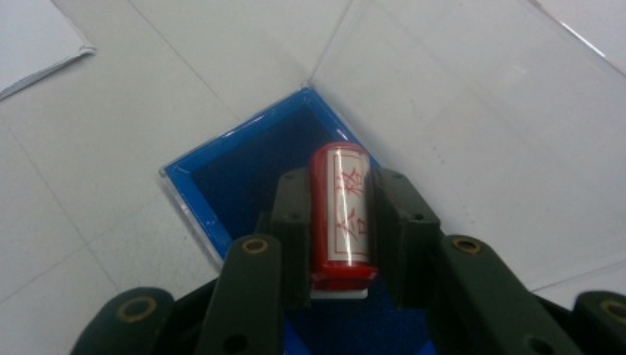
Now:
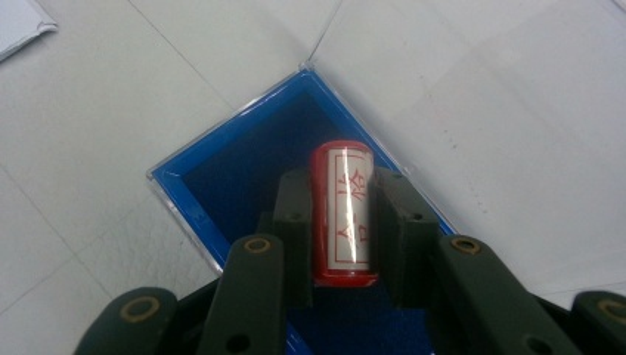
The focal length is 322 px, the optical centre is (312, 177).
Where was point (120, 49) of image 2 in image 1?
[146, 69]
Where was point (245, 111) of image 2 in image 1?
[251, 121]
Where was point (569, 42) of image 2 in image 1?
[546, 76]
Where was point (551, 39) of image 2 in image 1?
[530, 72]
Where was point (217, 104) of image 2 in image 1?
[227, 117]
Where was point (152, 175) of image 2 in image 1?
[165, 171]
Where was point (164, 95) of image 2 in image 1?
[181, 108]
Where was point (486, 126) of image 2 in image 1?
[472, 145]
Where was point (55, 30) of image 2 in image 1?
[93, 53]
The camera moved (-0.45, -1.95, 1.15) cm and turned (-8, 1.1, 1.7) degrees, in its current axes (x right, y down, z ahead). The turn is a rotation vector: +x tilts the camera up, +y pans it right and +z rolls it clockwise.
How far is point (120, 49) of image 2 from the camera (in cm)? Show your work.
Match in image 1: (146, 69)
Lens distortion: small
With the camera's turn undone = (146, 69) rotated by (8, -1.1, -1.7) degrees = (124, 20)
Disparity in y = 20 - 49 = -29 px
Pixels from centre = 20 - 177 = -157 px
Depth = (focal length × move down - pixels from centre × move ahead) / disparity = (322 × (-1.95) - (-157) × 1.15) / (-29) = (-627.9 - (-180.55)) / (-29) = -447.35 / (-29) = 15.4 cm
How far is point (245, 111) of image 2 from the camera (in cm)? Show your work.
Match in image 1: (251, 121)
Lens distortion: small
With the camera's turn undone = (251, 121) rotated by (8, -1.1, -1.7) degrees = (240, 75)
Disparity in y = 75 - 111 = -36 px
Pixels from centre = 75 - 177 = -102 px
Depth = (focal length × move down - pixels from centre × move ahead) / disparity = (322 × (-1.95) - (-102) × 1.15) / (-36) = (-627.9 - (-117.3)) / (-36) = -510.6 / (-36) = 14.2 cm
